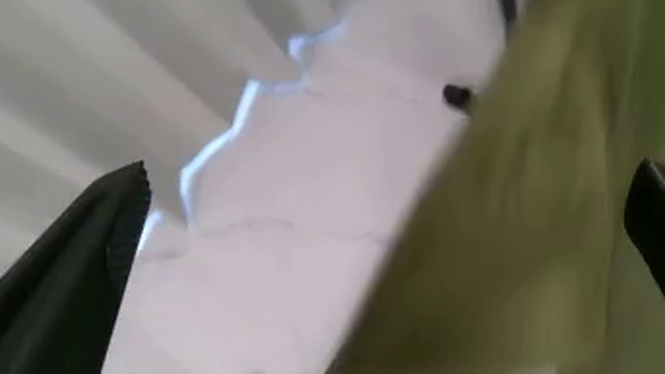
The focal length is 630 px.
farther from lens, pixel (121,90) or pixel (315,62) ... Pixel (315,62).
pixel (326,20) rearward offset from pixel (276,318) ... 24 cm.
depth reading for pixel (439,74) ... 134 cm.
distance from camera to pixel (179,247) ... 141 cm.
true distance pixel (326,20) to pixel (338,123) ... 27 cm.
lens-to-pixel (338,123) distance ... 139 cm.
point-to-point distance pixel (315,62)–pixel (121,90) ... 46 cm.
